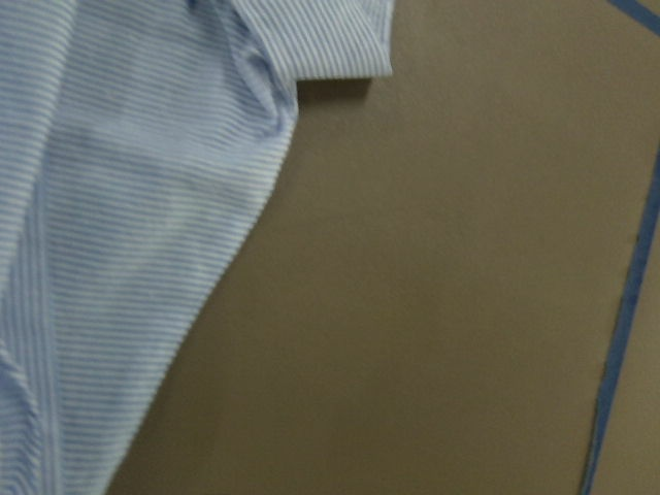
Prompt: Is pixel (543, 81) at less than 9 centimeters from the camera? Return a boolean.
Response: false

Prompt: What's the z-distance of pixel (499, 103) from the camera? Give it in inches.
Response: About 8.5 inches from the camera.

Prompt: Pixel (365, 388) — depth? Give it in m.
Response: 0.190 meters or so.

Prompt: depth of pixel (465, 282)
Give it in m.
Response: It's roughly 0.206 meters from the lens.

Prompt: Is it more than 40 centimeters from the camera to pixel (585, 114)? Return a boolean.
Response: false

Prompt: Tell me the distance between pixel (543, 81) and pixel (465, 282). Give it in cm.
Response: Close to 10.3 centimeters.

